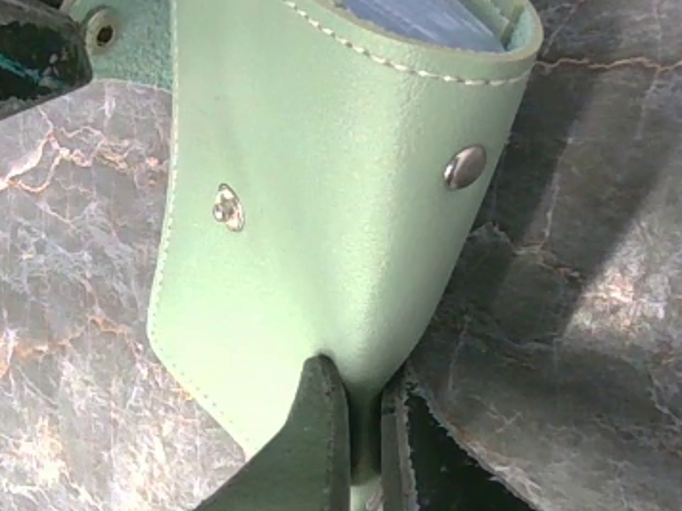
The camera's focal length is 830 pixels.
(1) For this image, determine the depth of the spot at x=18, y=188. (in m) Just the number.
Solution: 0.263
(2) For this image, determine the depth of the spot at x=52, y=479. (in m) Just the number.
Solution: 0.260
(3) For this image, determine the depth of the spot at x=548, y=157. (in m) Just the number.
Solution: 0.137
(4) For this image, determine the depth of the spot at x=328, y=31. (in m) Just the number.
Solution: 0.111
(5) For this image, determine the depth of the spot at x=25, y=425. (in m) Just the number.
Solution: 0.269
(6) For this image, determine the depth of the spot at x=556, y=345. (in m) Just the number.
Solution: 0.138
